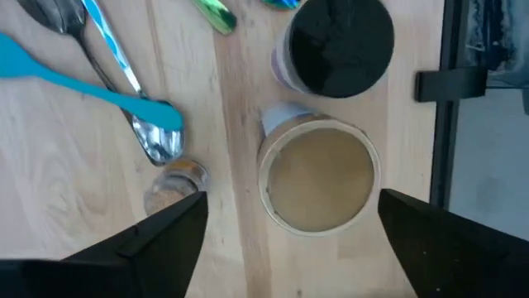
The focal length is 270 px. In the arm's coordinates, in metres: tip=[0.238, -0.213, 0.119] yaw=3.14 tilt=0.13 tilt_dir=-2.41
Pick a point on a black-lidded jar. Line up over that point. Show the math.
Black-lidded jar: at (339, 45)
Where the gripper would land: (284, 182)
Error right in the image: about 0.020 m
Error up in the image: about 0.059 m
Image right, in the arm's axes = (cos(yaw), sin(yaw)) = (cos(3.14), sin(3.14)) = (-1.000, 0.002)
Image up, in the arm's axes = (-sin(yaw), cos(yaw)) = (-0.002, -1.000)
Move = error right * image right + error up * image up = 0.020 * (-1.000, 0.002) + 0.059 * (-0.002, -1.000) = (-0.020, -0.059) m
New position = tip + move = (0.238, -0.213) + (-0.020, -0.059) = (0.218, -0.272) m
Length of the move = sqrt((-0.020)^2 + (-0.059)^2) = 0.062 m
Lined up to begin with (within 0.02 m)? 0.062 >= 0.02, so no
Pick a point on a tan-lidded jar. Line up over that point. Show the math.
Tan-lidded jar: at (318, 174)
Where the gripper would land: (284, 182)
Error right in the image: about 0.016 m
Error up in the image: about 0.003 m
Image right, in the arm's axes = (cos(yaw), sin(yaw)) = (cos(3.14), sin(3.14)) = (-1.000, 0.002)
Image up, in the arm's axes = (-sin(yaw), cos(yaw)) = (-0.002, -1.000)
Move = error right * image right + error up * image up = 0.016 * (-1.000, 0.002) + 0.003 * (-0.002, -1.000) = (-0.016, -0.003) m
New position = tip + move = (0.238, -0.213) + (-0.016, -0.003) = (0.222, -0.216) m
Length of the move = sqrt((-0.016)^2 + (-0.003)^2) = 0.016 m
Lined up to begin with (within 0.02 m)? 0.016 < 0.02, so yes
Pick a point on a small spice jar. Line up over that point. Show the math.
Small spice jar: at (173, 186)
Where the gripper would land: (284, 182)
Error right in the image: about -0.068 m
Error up in the image: about -0.024 m
Image right, in the arm's axes = (cos(yaw), sin(yaw)) = (cos(3.14), sin(3.14)) = (-1.000, 0.002)
Image up, in the arm's axes = (-sin(yaw), cos(yaw)) = (-0.002, -1.000)
Move = error right * image right + error up * image up = -0.068 * (-1.000, 0.002) + (-0.024) * (-0.002, -1.000) = (0.068, 0.024) m
New position = tip + move = (0.238, -0.213) + (0.068, 0.024) = (0.306, -0.189) m
Length of the move = sqrt(0.068^2 + 0.024^2) = 0.072 m
Lined up to begin with (within 0.02 m)? 0.072 >= 0.02, so no
